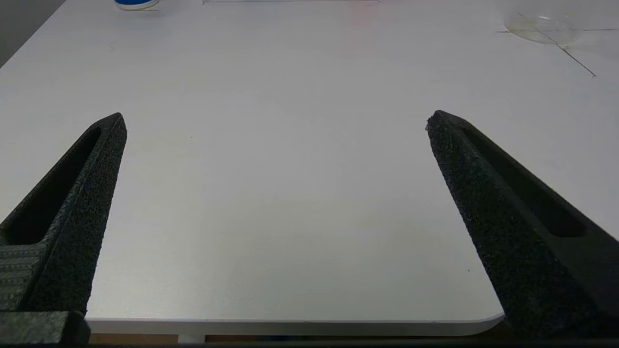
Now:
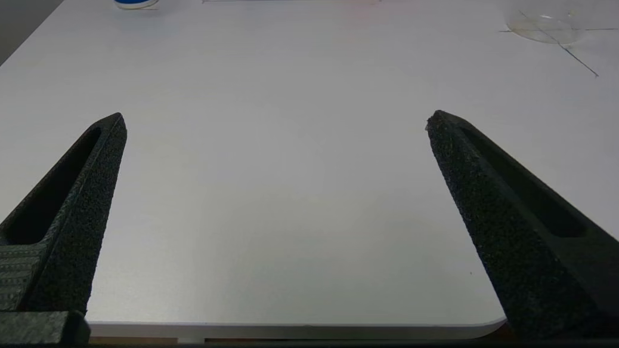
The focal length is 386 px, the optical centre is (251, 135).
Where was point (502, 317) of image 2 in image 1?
[500, 313]
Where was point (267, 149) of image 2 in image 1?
[267, 148]
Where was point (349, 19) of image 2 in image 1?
[349, 20]
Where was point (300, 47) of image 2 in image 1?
[299, 48]
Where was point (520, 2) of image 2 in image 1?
[519, 2]
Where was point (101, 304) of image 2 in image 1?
[101, 301]
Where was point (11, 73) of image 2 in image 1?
[13, 74]
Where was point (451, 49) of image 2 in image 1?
[450, 49]
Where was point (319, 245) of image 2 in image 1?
[319, 243]
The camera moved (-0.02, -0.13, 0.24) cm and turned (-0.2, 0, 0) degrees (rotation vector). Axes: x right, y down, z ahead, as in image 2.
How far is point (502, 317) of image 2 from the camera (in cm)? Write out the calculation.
Match in image 1: (500, 313)
Lens distortion: small
Corrected for the turn = (500, 313) rotated by (0.2, 0, 0) degrees = (500, 311)
Disparity in y = 311 − 317 = -6 px, too small to triangulate
Depth by eye ≈ 20.0 cm
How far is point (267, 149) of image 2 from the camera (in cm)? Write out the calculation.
Match in image 1: (267, 148)
Lens distortion: small
Corrected for the turn = (267, 148) rotated by (0.2, 0, 0) degrees = (267, 147)
Disparity in y = 147 − 149 = -2 px, too small to triangulate
Depth by eye ≈ 30.0 cm
